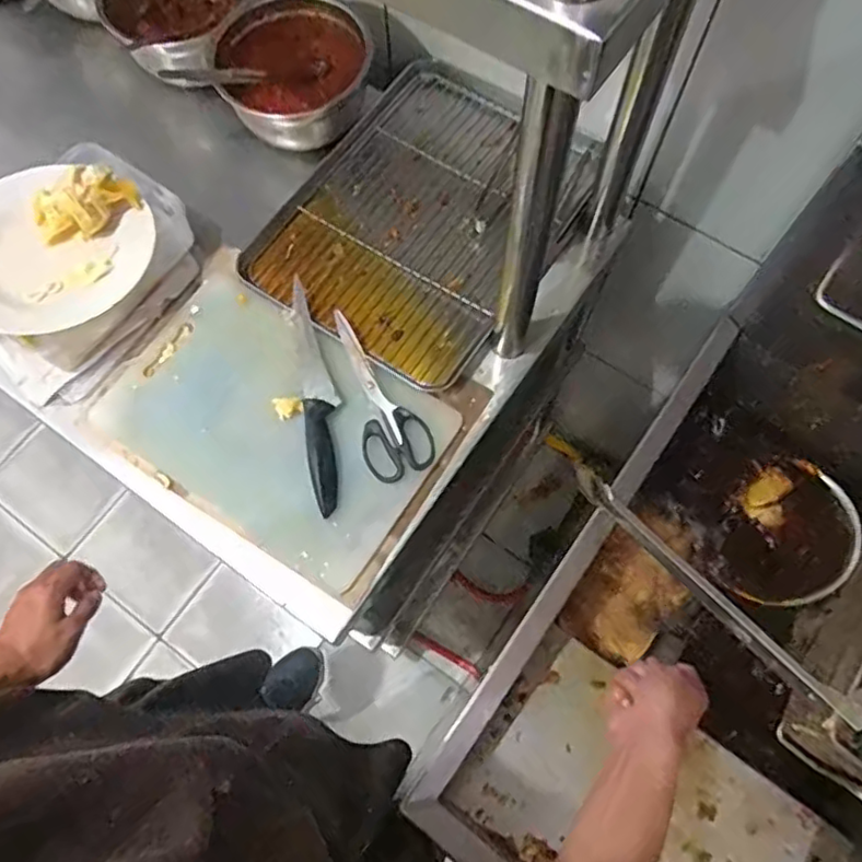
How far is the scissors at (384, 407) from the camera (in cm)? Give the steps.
Edge pixels: (342, 312), (379, 479)
Real size across the view ~ 18.7 cm
Size in pixels = sqrt((379 - 342)**2 + (479 - 312)**2) = 171 px
Focal length ~ 660 px
Distance = focal length * real size / size in pixels = 660 * 18.7 / 171 = 72.2 cm
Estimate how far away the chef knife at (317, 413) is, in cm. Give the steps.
Edge pixels: (298, 277), (324, 519)
Real size across the view ~ 26.5 cm
Size in pixels = sqrt((324 - 298)**2 + (519 - 277)**2) = 243 px
Distance = focal length * real size / size in pixels = 660 * 26.5 / 243 = 72.0 cm
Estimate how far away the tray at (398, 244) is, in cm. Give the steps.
Edge pixels: (505, 101), (323, 329)
Real size across the view ~ 35.6 cm
Size in pixels = sqrt((505 - 323)**2 + (329 - 101)**2) = 292 px
Distance = focal length * real size / size in pixels = 660 * 35.6 / 292 = 80.5 cm
